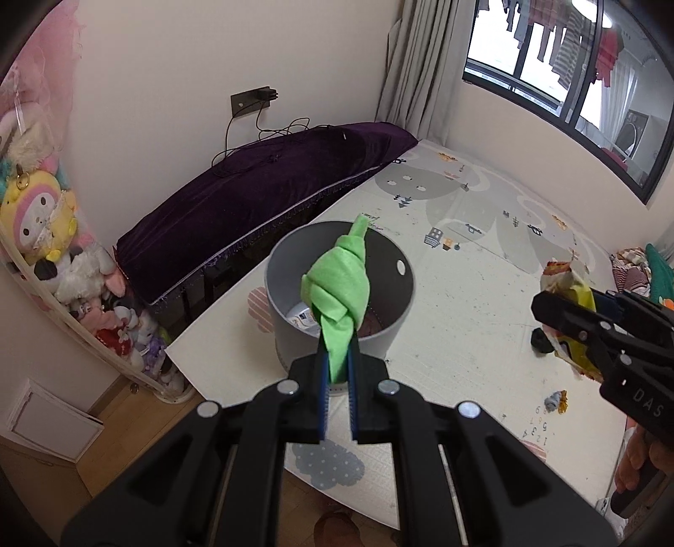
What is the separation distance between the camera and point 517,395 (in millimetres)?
509

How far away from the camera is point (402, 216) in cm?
89.4

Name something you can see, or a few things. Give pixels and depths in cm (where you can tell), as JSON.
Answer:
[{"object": "open grey bin", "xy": [391, 319]}, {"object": "small grey-orange scrap", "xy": [555, 399]}, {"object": "purple cushion", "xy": [261, 202], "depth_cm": 72.3}, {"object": "play mat", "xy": [484, 269], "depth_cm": 76.4}, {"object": "wrapper", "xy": [568, 290]}, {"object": "knotted green cloth", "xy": [339, 290], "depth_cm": 10.6}]

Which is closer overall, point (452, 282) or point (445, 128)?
point (452, 282)

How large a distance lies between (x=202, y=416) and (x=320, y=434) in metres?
0.036

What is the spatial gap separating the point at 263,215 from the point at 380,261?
0.446 meters

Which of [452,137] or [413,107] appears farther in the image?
[452,137]

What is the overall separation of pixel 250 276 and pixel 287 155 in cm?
44.2

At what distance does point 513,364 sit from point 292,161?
93.3 cm

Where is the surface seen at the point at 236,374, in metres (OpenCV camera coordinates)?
(-0.230, 0.228, 0.510)

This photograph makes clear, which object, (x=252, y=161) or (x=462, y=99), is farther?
(x=462, y=99)

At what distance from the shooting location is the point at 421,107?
4.094 ft

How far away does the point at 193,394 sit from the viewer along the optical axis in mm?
876

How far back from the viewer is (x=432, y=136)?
141.9cm

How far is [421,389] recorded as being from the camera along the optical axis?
52.6 cm

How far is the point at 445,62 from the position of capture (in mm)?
987

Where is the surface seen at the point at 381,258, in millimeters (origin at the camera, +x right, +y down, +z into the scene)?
(73, -24, 442)

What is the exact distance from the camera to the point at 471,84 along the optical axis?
3.564 feet
